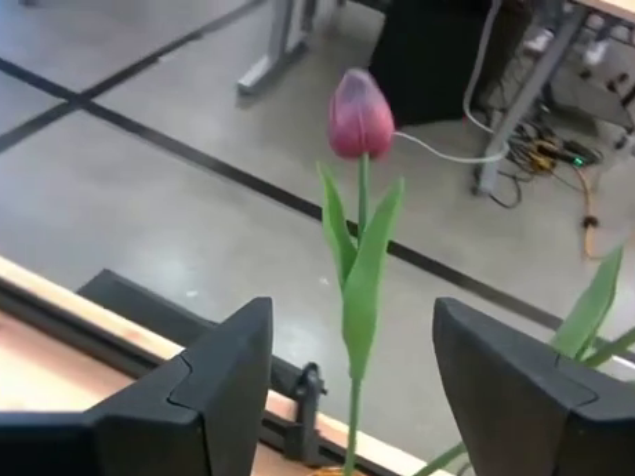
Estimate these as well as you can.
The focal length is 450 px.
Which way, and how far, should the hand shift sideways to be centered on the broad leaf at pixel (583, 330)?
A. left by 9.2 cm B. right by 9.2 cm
B
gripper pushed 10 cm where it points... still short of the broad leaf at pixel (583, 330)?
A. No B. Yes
A
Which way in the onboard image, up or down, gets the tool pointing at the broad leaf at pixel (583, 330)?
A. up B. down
B
